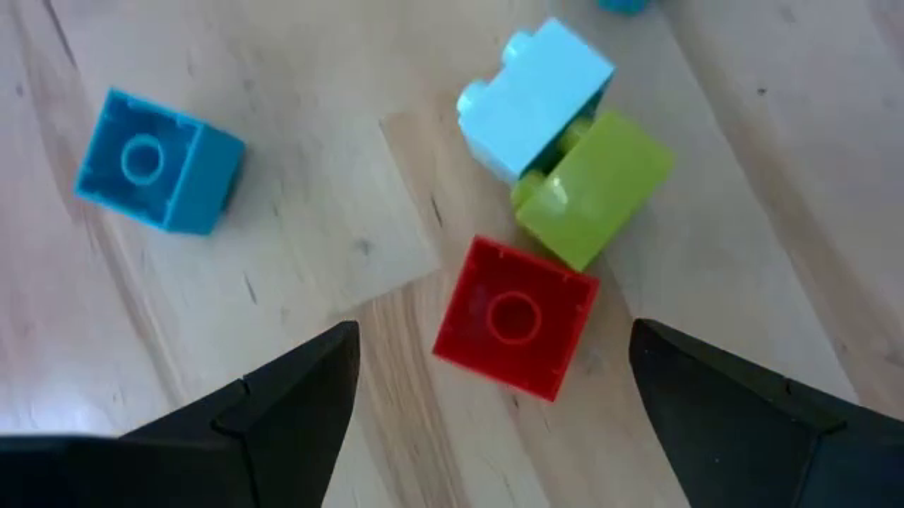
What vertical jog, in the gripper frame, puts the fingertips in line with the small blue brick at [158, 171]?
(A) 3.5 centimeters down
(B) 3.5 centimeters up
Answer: B
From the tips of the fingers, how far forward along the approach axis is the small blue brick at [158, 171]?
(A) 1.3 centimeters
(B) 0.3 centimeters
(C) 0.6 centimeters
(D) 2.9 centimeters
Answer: D
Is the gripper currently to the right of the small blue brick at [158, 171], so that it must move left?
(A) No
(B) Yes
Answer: B
